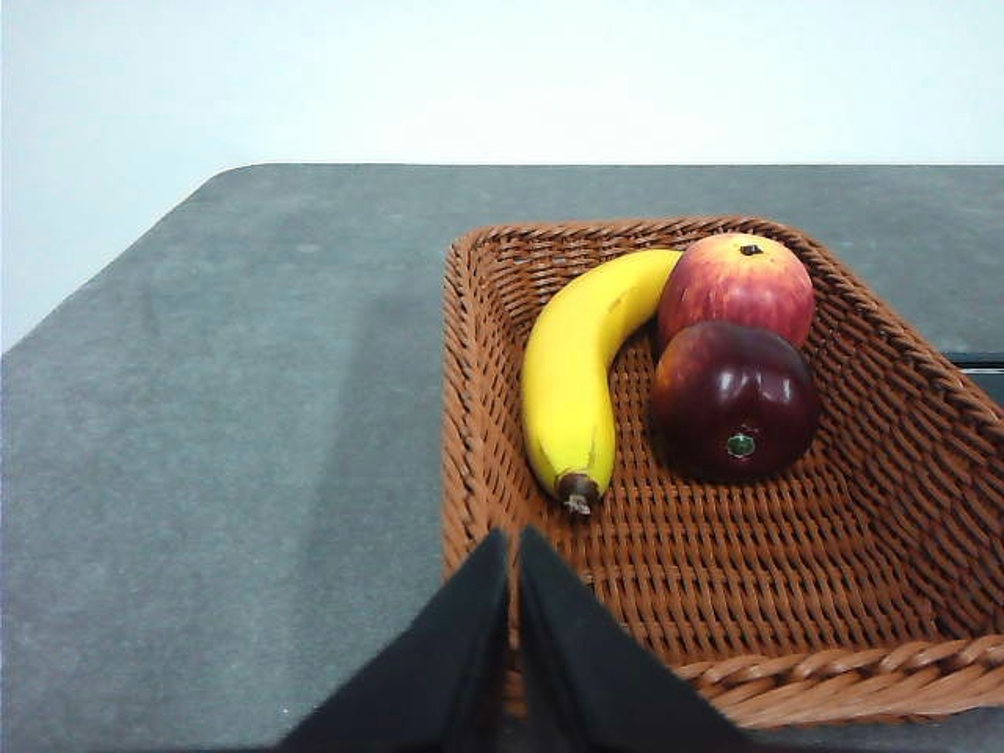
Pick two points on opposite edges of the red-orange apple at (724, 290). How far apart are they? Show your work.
Physical size: about 6.6 cm
Edges: (664, 290), (813, 290)
Size in pixels = 813 - 664 = 149 px
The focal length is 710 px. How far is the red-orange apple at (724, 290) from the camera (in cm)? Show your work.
Distance = focal length * physical size / size in pixels = 710 * 6.6 / 149 = 31.4 cm
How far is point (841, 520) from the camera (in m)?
0.281
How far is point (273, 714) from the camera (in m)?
0.223
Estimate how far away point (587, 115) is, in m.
0.678
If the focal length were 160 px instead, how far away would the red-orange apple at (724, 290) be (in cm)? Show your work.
Distance = focal length * physical size / size in pixels = 160 * 6.6 / 149 = 7.1 cm
